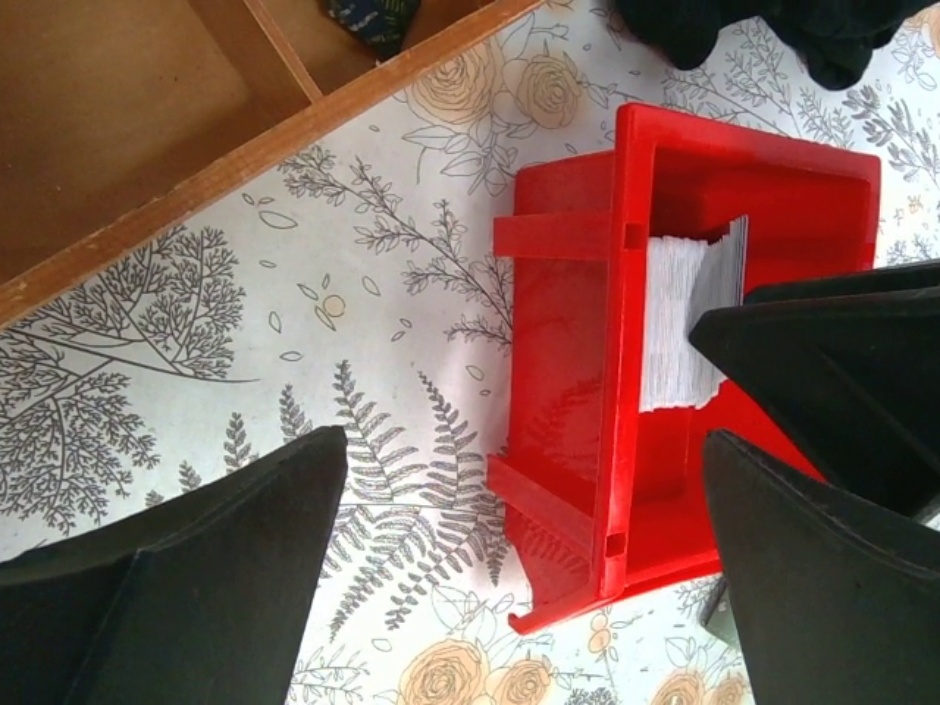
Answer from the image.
Prompt: does the gripper need to shift left to line up with the red plastic bin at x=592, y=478
Return a boolean.
Response: False

Prompt: how far till the fingertips are even with the red plastic bin
Report lengths in mm. Digits only.
Response: 19

